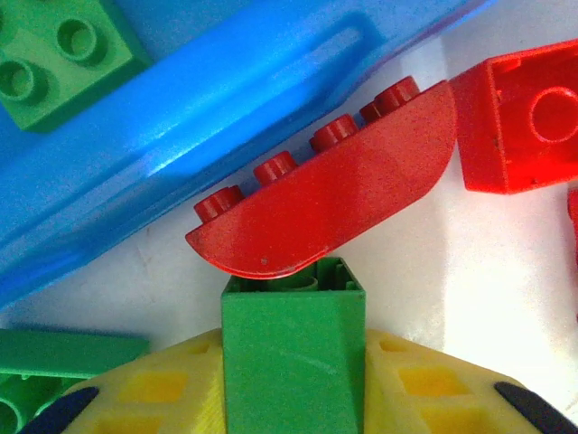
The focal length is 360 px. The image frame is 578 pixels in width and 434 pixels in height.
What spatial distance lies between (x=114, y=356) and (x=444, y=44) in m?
0.126

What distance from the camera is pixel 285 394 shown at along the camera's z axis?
0.249ft

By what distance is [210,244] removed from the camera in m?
0.075

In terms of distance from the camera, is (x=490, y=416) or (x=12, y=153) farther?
(x=12, y=153)

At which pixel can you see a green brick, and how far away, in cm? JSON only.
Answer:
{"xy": [293, 316], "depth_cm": 7.5}

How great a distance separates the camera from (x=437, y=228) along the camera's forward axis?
10.7cm

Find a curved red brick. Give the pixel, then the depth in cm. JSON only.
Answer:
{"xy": [334, 190], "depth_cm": 7.4}

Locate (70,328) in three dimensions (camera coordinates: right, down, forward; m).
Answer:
(-0.068, 0.035, 0.109)

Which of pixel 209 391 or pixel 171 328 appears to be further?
pixel 171 328

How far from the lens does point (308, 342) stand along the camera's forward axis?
76 mm

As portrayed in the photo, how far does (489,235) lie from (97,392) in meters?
0.108

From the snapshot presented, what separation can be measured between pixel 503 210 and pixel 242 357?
87 mm

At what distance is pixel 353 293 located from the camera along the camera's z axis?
0.076m

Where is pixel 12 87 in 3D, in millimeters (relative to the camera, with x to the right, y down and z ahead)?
(-62, -29, 79)

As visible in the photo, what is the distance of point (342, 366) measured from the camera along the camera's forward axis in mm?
76

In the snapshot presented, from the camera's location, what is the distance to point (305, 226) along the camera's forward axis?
0.075 m

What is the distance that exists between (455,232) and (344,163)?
0.178ft

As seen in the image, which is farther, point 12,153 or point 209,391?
point 12,153

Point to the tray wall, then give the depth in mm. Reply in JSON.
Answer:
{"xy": [181, 127], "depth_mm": 49}

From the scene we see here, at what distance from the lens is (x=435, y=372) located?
0.070m
